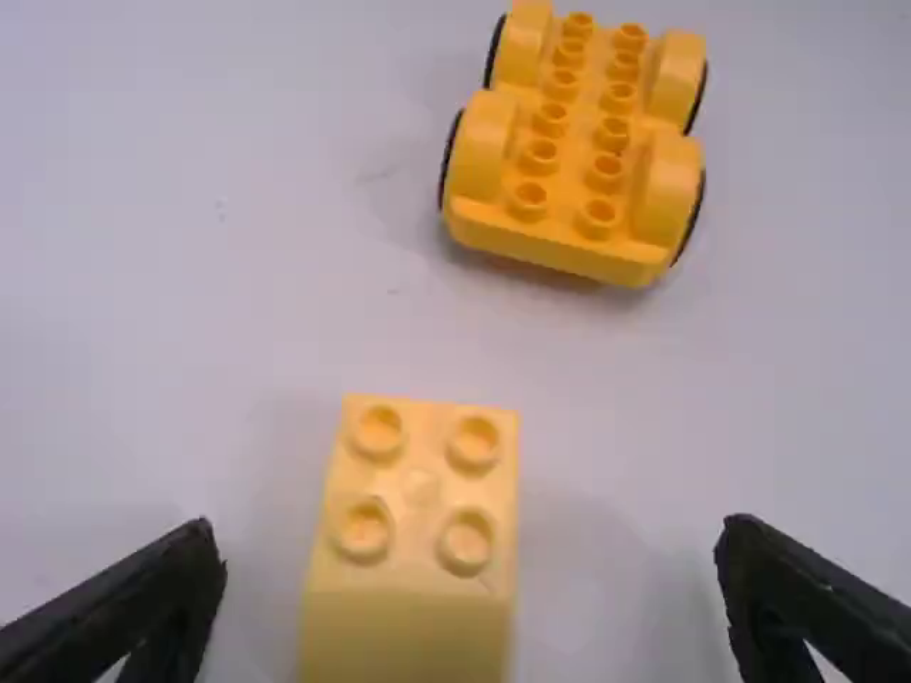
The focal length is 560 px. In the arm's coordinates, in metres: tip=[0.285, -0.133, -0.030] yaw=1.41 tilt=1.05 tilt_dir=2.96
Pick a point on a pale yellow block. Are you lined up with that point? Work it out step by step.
Pale yellow block: pixel (409, 596)
Where the gripper would land if lowered vertically: (470, 548)
Gap right in the picture ≈ -0.010 m
Gap up in the picture ≈ -0.010 m
Picture right, in the arm's axes = (cos(yaw), sin(yaw)) = (cos(1.41), sin(1.41)) = (0.160, 0.987)
Picture up, in the arm's axes = (-sin(yaw), cos(yaw)) = (-0.987, 0.160)
Move = gap right × picture right + gap up × picture up = -0.010 × (0.160, 0.987) + (-0.010) × (-0.987, 0.160) = (0.008, -0.011) m
Goal = tip + move = (0.285, -0.133) + (0.008, -0.011) = (0.293, -0.144) m
Length of the move = √(0.008² + (-0.011)²) = 0.014 m
Lined up (within 0.02 m)? 0.014 < 0.02, so yes
